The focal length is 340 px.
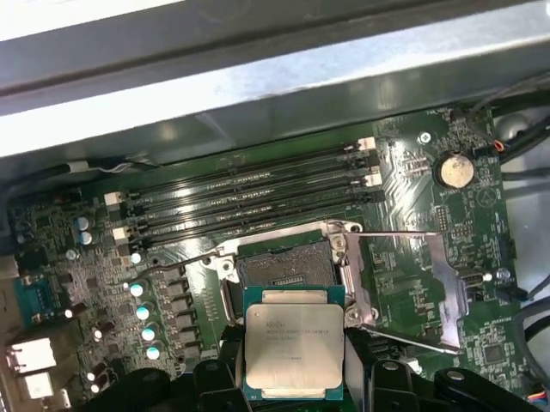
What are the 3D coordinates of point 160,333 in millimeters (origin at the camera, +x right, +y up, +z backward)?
(-74, -80, -219)

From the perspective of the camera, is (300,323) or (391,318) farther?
(391,318)

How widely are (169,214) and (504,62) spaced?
0.184 metres

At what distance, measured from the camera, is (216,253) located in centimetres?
21.1

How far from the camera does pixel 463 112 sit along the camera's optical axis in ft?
0.679

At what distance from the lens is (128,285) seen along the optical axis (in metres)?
0.216

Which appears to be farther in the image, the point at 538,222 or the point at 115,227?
the point at 538,222

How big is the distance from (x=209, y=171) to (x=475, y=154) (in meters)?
0.165

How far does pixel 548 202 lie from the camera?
227mm

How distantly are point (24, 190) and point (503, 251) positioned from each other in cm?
28.2

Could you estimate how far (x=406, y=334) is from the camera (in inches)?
8.65

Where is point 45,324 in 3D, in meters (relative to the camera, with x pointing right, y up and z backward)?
(-0.142, -0.071, -0.208)

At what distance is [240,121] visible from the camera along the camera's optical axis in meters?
0.131

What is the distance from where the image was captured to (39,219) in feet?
0.698

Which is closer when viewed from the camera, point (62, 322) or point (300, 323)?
point (300, 323)

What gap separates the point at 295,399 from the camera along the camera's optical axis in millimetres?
148

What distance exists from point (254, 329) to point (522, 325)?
0.179m

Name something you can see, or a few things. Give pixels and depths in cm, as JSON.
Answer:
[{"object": "open socket", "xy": [284, 268], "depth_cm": 21.2}, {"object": "green motherboard", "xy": [412, 258], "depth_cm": 21.6}, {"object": "cpu", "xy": [295, 351], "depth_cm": 14.3}]
